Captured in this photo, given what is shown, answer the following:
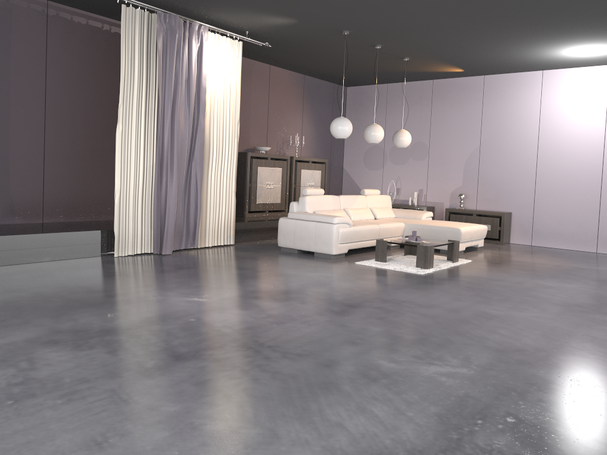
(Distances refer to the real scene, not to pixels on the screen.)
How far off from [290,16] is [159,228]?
3.07 meters

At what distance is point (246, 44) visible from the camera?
8031 mm

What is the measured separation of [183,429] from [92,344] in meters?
1.20

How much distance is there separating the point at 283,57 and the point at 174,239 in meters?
3.93

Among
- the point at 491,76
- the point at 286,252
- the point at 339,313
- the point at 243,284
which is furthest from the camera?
the point at 491,76

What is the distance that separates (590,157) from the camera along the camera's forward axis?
8489mm

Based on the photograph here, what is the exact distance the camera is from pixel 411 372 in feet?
9.13

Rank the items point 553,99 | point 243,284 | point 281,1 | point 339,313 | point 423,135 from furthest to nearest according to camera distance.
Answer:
1. point 423,135
2. point 553,99
3. point 281,1
4. point 243,284
5. point 339,313

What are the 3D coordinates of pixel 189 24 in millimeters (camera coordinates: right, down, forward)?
(-1395, -2176, 6451)

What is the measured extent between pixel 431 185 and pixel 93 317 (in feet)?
25.6

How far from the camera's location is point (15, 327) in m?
3.26

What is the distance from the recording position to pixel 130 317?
141 inches

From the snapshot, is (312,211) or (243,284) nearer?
(243,284)

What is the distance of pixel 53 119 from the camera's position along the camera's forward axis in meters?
6.49

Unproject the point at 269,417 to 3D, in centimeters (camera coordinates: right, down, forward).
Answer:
(-14, 90, 220)

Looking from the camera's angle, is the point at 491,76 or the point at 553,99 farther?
the point at 491,76

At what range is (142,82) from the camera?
6118mm

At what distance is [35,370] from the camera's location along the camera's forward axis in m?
2.59

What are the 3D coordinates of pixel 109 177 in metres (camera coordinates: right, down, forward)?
(-2.63, -0.33, 7.14)

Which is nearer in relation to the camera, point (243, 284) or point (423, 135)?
point (243, 284)

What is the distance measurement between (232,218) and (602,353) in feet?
16.6

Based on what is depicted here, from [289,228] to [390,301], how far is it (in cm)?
273

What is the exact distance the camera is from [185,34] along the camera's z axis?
6335 mm
